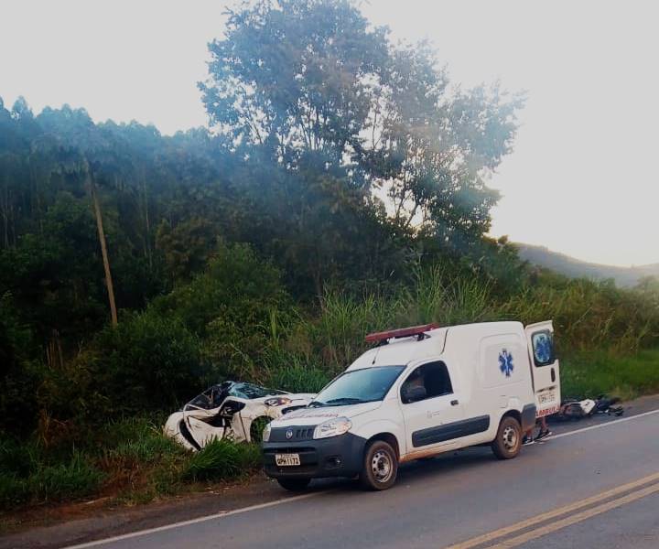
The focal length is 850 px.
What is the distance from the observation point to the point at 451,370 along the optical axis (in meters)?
12.2

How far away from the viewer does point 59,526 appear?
989 centimetres

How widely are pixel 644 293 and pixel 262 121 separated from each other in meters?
15.8

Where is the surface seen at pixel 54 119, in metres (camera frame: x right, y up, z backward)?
(-15.70, 8.86, -48.50)

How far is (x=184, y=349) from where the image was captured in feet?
60.3

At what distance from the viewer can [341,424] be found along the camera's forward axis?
10.6 meters

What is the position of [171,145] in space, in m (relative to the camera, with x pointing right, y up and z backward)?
(-6.74, 5.49, -36.28)

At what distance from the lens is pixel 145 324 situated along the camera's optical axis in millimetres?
18641

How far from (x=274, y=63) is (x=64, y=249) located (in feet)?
67.3

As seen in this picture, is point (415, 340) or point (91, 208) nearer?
point (415, 340)

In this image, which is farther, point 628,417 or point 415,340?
point 628,417

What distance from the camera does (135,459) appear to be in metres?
13.9

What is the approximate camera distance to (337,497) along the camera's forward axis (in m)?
10.5

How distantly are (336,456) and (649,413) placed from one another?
9744mm

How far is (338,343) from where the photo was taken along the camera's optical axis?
19.9 meters

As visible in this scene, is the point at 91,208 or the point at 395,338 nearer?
the point at 395,338

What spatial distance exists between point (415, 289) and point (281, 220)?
8.77m

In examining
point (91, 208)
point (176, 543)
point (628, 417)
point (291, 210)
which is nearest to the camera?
point (176, 543)

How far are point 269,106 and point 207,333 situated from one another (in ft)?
37.0

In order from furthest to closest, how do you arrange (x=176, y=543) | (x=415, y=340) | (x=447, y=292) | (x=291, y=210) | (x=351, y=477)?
1. (x=291, y=210)
2. (x=447, y=292)
3. (x=415, y=340)
4. (x=351, y=477)
5. (x=176, y=543)

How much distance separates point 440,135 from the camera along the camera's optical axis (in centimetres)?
3005

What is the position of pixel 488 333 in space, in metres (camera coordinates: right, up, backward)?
(2.42, -0.90, -12.95)

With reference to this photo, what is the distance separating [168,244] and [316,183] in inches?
374
